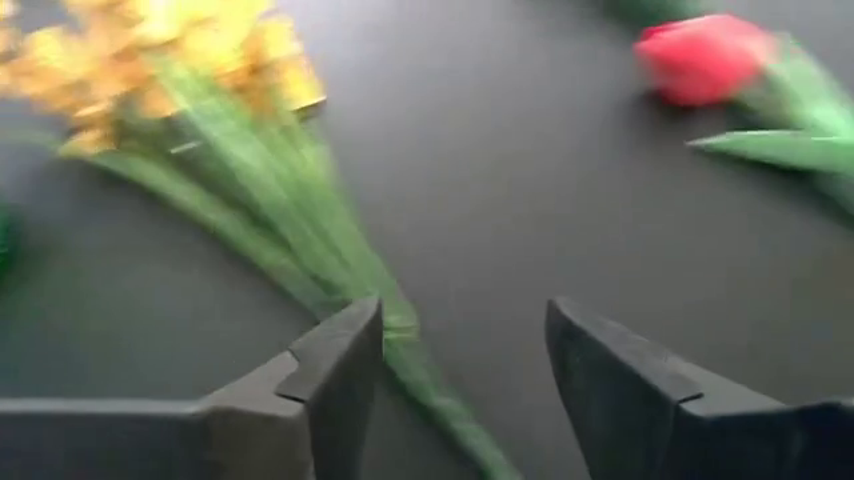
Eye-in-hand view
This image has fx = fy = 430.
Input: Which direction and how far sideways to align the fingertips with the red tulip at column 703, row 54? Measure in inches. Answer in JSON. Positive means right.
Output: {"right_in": 4.5}
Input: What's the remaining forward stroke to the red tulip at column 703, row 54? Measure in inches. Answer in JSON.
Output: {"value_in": 4.6}
